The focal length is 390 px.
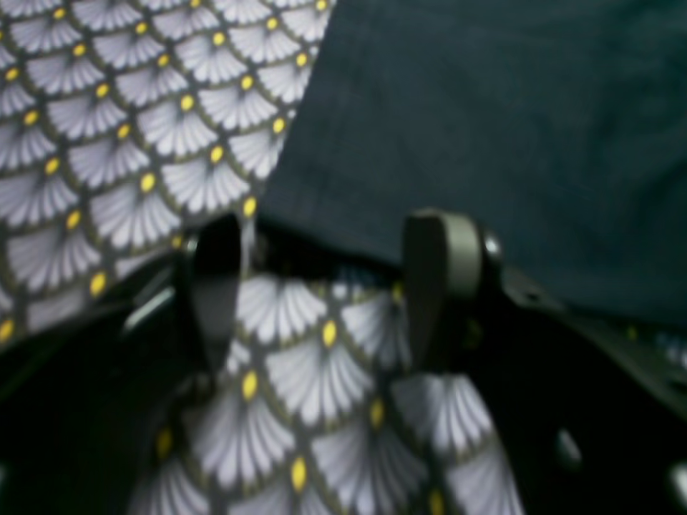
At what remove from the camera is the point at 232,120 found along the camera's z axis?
15.6 centimetres

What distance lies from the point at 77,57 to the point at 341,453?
19.1 cm

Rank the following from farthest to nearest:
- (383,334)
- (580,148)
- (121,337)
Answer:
(580,148), (383,334), (121,337)

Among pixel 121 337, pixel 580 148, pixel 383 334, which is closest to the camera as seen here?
pixel 121 337

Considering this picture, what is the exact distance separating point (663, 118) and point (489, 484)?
17.1cm

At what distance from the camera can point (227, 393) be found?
11.5cm

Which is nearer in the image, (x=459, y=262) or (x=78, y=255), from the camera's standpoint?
(x=459, y=262)

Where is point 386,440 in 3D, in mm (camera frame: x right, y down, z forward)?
(12, 53, 113)

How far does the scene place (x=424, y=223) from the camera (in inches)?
3.83

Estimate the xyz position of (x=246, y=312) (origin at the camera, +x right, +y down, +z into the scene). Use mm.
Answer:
(-32, 18, 126)

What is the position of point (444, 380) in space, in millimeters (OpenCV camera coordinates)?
(31, 38, 122)

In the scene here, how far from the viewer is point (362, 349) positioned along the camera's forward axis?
0.124 meters

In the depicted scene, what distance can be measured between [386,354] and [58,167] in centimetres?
13.8

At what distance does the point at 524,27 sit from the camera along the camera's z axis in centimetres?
19.0

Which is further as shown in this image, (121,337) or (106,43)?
(106,43)

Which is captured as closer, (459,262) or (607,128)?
(459,262)

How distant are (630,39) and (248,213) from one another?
0.655 ft

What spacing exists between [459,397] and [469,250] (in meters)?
0.058

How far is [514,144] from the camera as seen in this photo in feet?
0.531

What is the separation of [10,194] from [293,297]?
11.1 centimetres

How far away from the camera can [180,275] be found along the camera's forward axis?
0.081 meters

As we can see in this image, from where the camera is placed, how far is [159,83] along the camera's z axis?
0.161 meters

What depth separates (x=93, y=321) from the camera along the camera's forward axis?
6.4cm
